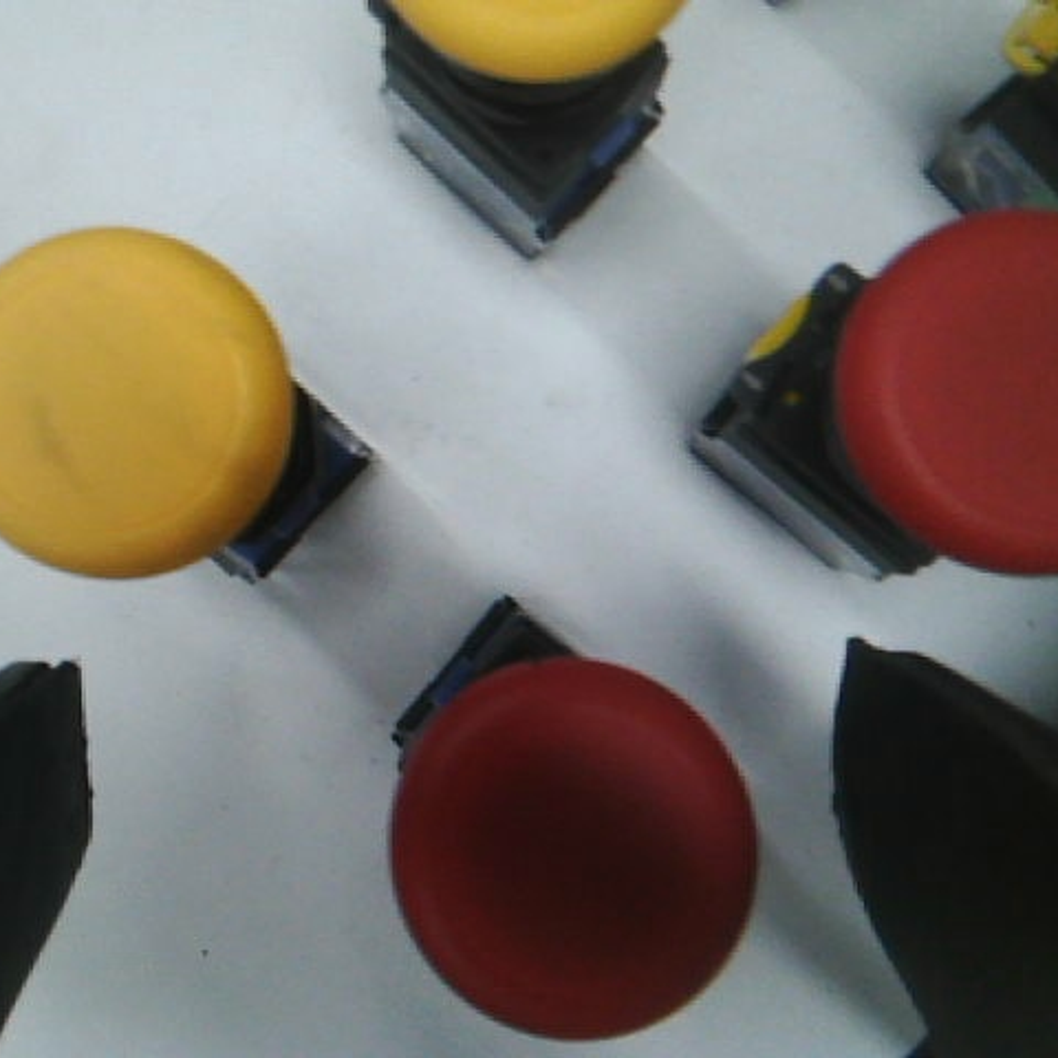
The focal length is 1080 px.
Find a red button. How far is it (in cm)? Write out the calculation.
Pixel: (574, 843)
Edges: (400, 757), (740, 940)
Apparent size = sqrt((740 - 400)**2 + (940 - 757)**2) = 386 px
Real size ~ 4.0 cm
Depth = focal length * real size / apparent size = 1080 * 4.0 / 386 = 11.2 cm
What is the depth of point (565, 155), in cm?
15.8
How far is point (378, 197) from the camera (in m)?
0.195
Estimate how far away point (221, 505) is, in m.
0.118
